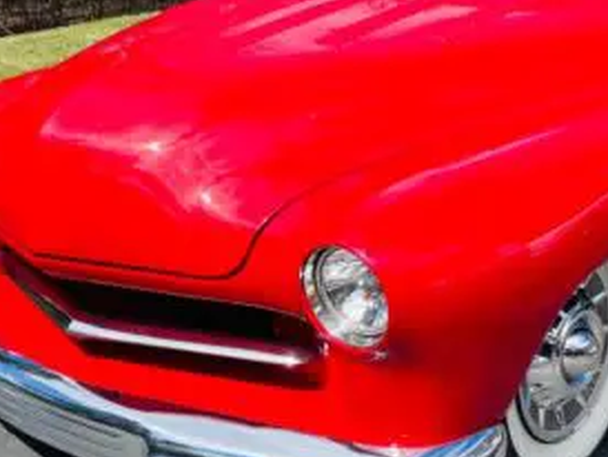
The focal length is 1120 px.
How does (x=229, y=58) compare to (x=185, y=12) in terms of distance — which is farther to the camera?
(x=185, y=12)

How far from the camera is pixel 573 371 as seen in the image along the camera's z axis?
2.79 metres

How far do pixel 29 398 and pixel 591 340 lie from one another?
138 centimetres

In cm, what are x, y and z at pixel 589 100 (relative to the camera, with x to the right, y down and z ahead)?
(75, -34, 294)

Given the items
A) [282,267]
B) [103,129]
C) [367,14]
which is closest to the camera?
[282,267]

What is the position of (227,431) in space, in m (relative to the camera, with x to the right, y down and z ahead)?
(-0.16, 0.44, 2.43)

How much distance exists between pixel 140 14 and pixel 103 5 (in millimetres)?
943

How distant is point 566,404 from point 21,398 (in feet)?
4.45

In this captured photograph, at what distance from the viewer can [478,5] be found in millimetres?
3312

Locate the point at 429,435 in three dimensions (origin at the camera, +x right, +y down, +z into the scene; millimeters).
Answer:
(262, 432, 2343)

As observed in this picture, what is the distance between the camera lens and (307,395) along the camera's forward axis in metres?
2.42

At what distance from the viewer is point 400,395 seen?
2314mm

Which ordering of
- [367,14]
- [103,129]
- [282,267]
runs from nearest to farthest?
1. [282,267]
2. [103,129]
3. [367,14]

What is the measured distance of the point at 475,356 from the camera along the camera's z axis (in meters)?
2.33

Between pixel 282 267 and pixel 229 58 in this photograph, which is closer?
pixel 282 267

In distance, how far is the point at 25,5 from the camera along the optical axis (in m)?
14.8

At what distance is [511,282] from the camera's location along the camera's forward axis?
91.8 inches

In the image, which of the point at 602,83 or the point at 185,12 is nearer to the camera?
the point at 602,83

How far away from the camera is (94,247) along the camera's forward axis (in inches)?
102

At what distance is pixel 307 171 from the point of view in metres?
2.52

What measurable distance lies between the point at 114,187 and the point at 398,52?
35.5 inches

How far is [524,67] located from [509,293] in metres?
0.90

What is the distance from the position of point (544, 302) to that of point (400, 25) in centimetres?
111
